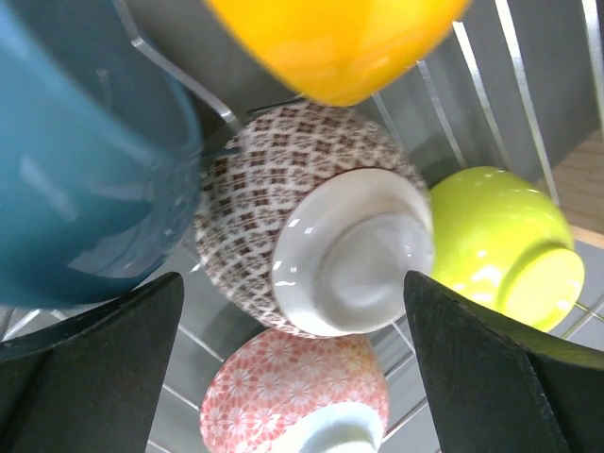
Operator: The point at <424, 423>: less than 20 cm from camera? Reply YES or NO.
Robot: NO
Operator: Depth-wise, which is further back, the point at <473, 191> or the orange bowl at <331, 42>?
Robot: The point at <473, 191>
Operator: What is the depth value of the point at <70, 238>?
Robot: Approximately 8.6 cm
